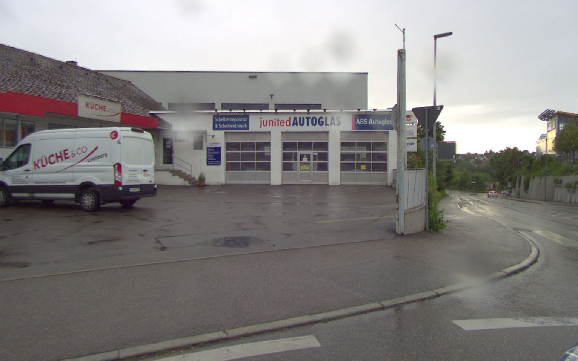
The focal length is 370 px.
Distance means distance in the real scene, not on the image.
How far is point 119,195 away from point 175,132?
15.1 metres

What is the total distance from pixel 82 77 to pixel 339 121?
1701 cm

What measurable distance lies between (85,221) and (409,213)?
784 cm

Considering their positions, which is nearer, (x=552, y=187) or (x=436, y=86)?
(x=436, y=86)

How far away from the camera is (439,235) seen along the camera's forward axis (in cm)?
913

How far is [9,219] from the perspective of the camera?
9454 mm

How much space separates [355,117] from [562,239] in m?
15.7

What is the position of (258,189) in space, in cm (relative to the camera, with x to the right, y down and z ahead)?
(-179, 50, 2210)

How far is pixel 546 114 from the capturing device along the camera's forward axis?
64817mm

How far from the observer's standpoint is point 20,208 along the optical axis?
11.2 meters

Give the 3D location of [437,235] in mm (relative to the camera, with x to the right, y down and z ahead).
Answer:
(3530, 1254, 9077)

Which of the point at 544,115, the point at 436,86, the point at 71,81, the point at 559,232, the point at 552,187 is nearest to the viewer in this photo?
the point at 559,232

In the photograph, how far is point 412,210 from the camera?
8730 mm

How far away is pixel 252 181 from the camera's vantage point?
999 inches

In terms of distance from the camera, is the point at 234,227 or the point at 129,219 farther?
the point at 129,219

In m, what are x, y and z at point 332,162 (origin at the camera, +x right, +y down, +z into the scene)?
(2.84, -1.13, 24.70)

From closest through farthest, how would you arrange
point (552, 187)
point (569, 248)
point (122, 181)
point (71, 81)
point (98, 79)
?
point (569, 248) < point (122, 181) < point (71, 81) < point (98, 79) < point (552, 187)

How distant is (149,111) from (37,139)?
14.4m

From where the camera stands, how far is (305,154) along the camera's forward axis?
25.0 meters

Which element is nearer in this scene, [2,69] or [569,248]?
[569,248]

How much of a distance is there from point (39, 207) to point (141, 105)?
1560 centimetres

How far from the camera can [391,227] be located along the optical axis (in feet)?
28.7

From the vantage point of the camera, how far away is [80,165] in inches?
428
